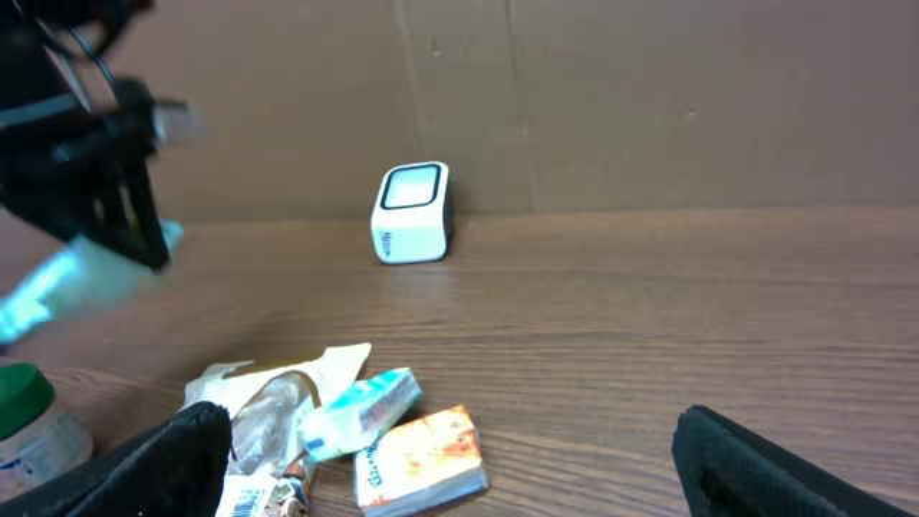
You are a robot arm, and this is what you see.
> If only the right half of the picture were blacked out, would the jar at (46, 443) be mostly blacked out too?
no
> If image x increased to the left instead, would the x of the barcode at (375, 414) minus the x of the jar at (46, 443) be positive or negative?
negative
